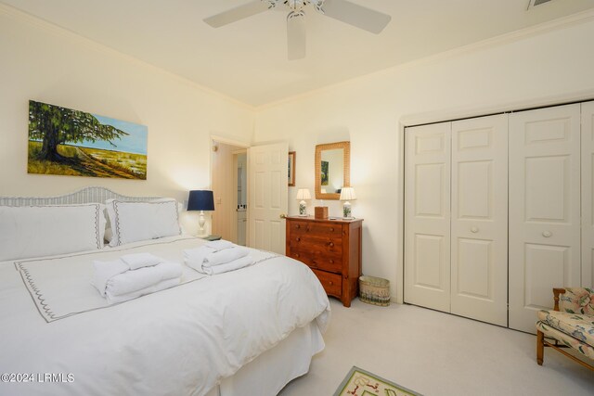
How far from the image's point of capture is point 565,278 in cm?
222

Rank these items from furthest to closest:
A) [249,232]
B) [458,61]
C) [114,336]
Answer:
[249,232] > [458,61] > [114,336]

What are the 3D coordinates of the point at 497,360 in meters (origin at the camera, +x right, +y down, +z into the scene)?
(1.51, 1.22, 1.96)

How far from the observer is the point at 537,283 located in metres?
2.32

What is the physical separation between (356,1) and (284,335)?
2.43 m

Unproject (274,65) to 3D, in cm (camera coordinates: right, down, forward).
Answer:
(-26, -152, 297)

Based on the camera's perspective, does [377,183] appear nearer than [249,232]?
Yes

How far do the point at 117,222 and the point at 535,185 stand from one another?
380 cm

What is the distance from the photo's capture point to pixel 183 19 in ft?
7.32

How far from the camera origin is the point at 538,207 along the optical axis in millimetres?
2330

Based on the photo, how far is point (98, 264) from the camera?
1343mm

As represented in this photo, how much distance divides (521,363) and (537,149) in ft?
5.83

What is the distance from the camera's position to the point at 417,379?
1.74 meters

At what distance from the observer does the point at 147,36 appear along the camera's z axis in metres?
2.47

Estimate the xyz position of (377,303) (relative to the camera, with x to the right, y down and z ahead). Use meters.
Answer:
(0.90, 1.18, 2.90)

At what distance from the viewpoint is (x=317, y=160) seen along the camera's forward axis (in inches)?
141

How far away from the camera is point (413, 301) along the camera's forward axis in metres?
2.95

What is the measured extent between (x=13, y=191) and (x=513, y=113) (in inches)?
176

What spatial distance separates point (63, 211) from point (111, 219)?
383 mm

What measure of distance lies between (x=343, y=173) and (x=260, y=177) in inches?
55.9

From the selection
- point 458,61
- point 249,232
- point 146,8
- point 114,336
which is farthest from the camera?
point 249,232

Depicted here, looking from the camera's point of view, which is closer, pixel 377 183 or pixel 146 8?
pixel 146 8

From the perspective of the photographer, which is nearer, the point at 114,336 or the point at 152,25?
the point at 114,336
